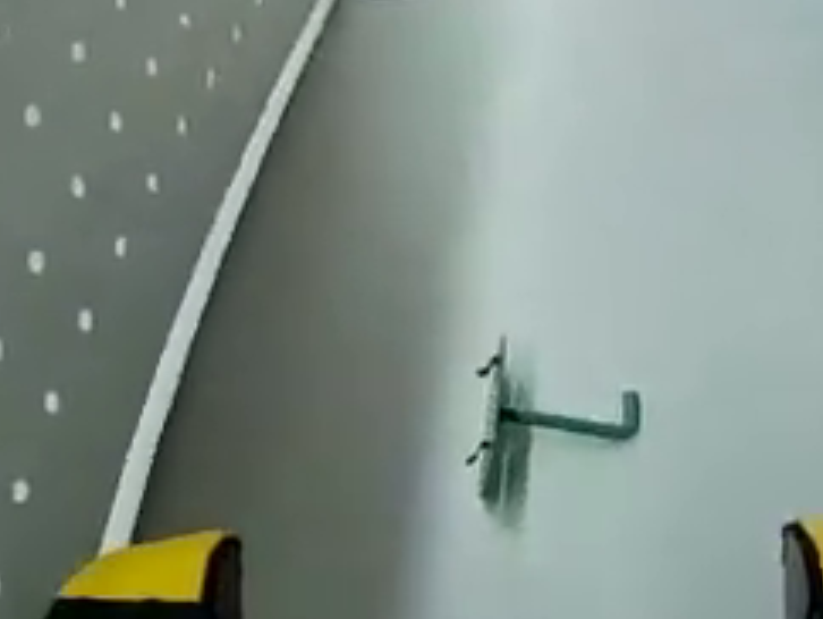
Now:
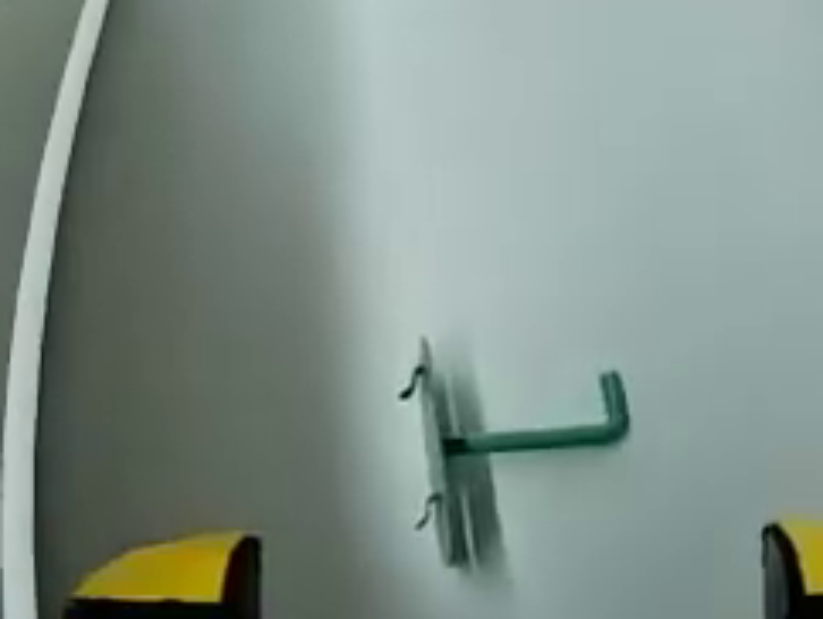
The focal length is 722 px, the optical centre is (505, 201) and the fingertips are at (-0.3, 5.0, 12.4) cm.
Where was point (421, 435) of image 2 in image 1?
[486, 402]
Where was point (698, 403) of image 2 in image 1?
[698, 423]
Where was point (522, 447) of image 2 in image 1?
[557, 426]
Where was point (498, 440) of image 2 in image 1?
[540, 417]
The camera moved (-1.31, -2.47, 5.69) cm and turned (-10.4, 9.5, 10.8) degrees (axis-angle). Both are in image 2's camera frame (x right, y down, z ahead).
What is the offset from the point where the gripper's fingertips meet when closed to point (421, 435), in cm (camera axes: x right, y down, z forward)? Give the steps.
In image 1: (486, 402)
Lens distortion: small
Corrected for the turn = (486, 402) rotated by (10.4, -9.5, -10.8) degrees = (393, 280)
Disparity in y = 280 − 435 = -155 px
Pixels from centre = 280 − 201 = 79 px
Depth = (focal length × move down − pixels from centre × move ahead) / disparity = (722 × (-2.47) − 79 × 5.69) / (-155) = (-1783.34 − 449.51) / (-155) = -2232.85 / (-155) = 14.4 cm
Right of the camera ≈ -1.7 cm
Down from the camera ≈ 4.9 cm
Offset = (right, down, depth) − fingertips = (-1.7, 4.9, 14.4) − (-0.3, 5.0, 12.4) = (-1.4, -0.1, 2.0) cm
Would the fingertips close on that exact spot? no
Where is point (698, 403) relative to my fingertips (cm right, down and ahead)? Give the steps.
In image 1: (698, 423)
Lens distortion: significant, but it mostly cancels in the depth
Corrected for the turn = (698, 423) rotated by (10.4, -9.5, -10.8) degrees = (594, 255)
Disparity in y = 255 − 403 = -148 px
Pixels from centre = 255 − 201 = 54 px
Depth = (focal length × move down − pixels from centre × move ahead) / disparity = (722 × (-2.47) − 54 × 5.69) / (-148) = (-1783.34 − 307.26) / (-148) = -2090.6 / (-148) = 14.1 cm
Right of the camera ≈ 4.0 cm
Down from the camera ≈ 4.2 cm
Offset = (right, down, depth) − fingertips = (4.0, 4.2, 14.1) − (-0.3, 5.0, 12.4) = (4.3, -0.8, 1.7) cm
Would the fingertips close on that exact spot? no
